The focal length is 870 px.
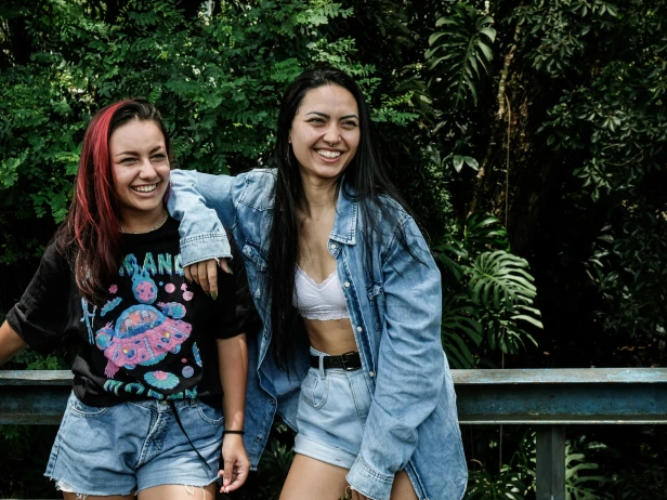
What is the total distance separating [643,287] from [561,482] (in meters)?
2.43

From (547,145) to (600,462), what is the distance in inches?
85.4

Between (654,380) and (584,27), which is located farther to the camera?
(584,27)

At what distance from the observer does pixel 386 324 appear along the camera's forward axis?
2323 millimetres

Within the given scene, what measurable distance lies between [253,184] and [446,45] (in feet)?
9.11

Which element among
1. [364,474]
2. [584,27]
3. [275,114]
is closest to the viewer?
[364,474]

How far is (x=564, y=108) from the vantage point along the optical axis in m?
4.74

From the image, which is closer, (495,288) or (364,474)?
(364,474)

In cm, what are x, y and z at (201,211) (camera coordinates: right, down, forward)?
(-35, -10, 235)

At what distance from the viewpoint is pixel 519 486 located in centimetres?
496

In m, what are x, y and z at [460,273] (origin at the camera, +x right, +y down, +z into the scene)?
(0.71, 0.13, 4.86)

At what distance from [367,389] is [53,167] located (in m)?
1.86

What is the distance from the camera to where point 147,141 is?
7.61ft

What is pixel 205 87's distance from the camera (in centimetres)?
352

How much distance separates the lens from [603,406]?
2472mm

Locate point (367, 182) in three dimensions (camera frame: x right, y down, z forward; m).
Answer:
(0.09, -0.19, 2.40)

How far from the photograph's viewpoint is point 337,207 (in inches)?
94.3

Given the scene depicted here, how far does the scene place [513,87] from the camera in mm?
5416

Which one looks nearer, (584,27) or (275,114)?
(275,114)

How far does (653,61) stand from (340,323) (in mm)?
2779

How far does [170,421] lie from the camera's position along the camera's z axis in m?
2.34

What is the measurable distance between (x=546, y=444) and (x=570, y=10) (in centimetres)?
274

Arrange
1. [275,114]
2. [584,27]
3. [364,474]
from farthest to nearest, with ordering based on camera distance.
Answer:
1. [584,27]
2. [275,114]
3. [364,474]
